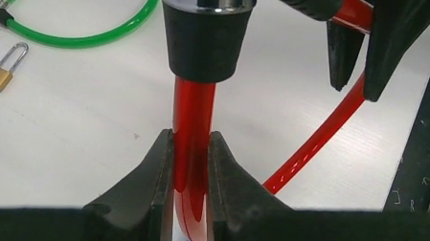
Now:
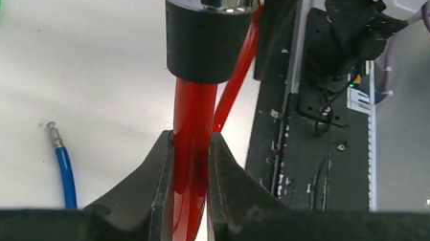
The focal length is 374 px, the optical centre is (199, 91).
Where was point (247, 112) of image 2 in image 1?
[404, 121]
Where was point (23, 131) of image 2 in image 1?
[167, 113]
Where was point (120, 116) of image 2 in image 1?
[257, 108]
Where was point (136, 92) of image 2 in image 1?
[277, 86]
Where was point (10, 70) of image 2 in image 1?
[162, 55]
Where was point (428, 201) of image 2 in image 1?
out of view
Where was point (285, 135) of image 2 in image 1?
out of view
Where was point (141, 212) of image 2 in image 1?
on the gripper
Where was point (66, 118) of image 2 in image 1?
hidden
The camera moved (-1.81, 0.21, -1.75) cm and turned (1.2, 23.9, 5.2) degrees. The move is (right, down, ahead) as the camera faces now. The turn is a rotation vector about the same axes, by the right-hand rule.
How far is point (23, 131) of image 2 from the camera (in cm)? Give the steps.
Same point in image 1: (167, 113)
Lens distortion: small
Corrected for the turn = (167, 113) rotated by (-1.2, -23.9, -5.2) degrees = (-3, 136)
Disparity in x = -3 − 23 = -26 px
Pixels from centre = -3 − 199 = -202 px
Depth = (focal length × move right − pixels from centre × move ahead) / disparity = (374 × (-1.81) − (-202) × (-1.75)) / (-26) = (-676.94 − 353.5) / (-26) = -1030.44 / (-26) = 39.6 cm
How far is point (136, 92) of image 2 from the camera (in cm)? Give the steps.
Same point in image 1: (277, 86)
Lens distortion: small
Corrected for the turn = (277, 86) rotated by (-1.2, -23.9, -5.2) degrees = (118, 94)
Disparity in x = 118 − 136 = -18 px
Pixels from centre = 118 − 199 = -81 px
Depth = (focal length × move right − pixels from centre × move ahead) / disparity = (374 × (-1.81) − (-81) × (-1.75)) / (-18) = (-676.94 − 141.75) / (-18) = -818.69 / (-18) = 45.5 cm
